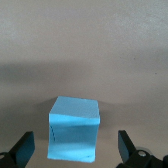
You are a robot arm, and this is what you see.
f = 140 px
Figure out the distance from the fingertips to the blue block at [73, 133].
0.3 cm

